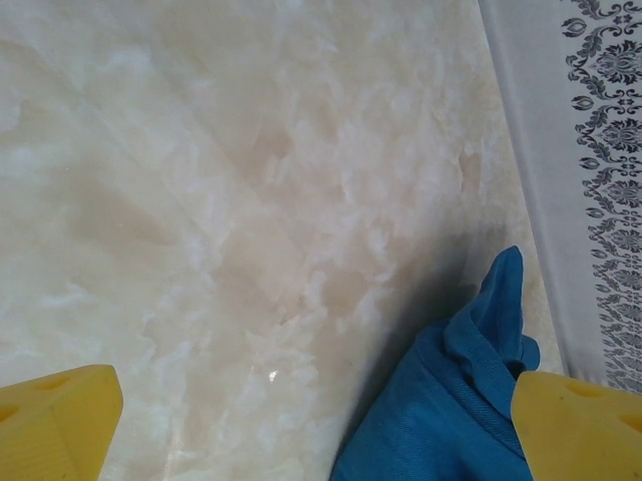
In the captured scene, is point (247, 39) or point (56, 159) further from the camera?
point (247, 39)

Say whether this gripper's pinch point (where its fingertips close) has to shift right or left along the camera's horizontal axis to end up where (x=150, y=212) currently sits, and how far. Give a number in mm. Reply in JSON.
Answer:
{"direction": "left", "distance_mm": 76}

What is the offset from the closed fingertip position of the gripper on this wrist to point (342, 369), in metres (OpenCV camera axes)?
(0.019, 0.056, 0.191)

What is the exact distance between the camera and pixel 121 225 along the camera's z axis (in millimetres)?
176

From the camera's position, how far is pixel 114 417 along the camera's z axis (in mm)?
93

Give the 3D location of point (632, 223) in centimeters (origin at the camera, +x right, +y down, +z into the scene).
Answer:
(28.3, -1.8, 34.7)

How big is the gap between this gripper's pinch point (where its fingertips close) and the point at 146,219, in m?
0.13

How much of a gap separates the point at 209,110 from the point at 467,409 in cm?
22.6

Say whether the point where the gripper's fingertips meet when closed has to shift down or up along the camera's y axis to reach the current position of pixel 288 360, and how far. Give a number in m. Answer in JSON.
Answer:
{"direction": "down", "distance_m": 0.040}

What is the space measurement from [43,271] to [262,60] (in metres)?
0.14

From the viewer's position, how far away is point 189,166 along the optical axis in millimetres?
186

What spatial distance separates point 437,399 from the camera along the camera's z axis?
0.825ft

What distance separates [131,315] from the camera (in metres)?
0.19

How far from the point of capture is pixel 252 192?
20.8cm

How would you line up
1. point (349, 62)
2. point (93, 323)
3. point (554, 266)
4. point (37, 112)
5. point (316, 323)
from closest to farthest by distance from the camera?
1. point (37, 112)
2. point (93, 323)
3. point (349, 62)
4. point (316, 323)
5. point (554, 266)

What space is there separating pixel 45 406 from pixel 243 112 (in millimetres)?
156

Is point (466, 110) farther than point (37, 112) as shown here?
Yes

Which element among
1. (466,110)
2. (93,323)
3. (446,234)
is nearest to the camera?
(93,323)

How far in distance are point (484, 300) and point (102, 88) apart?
25.8cm

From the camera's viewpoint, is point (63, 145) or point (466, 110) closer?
point (63, 145)

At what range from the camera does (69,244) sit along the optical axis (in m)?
0.17

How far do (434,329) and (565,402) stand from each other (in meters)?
0.21

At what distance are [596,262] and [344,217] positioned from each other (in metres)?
0.32

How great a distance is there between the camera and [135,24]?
15.9 cm

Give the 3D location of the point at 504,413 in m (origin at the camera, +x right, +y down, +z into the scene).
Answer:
(0.112, 0.100, 0.232)

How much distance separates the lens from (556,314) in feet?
1.61

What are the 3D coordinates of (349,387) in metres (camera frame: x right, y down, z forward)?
(0.026, 0.107, 0.294)
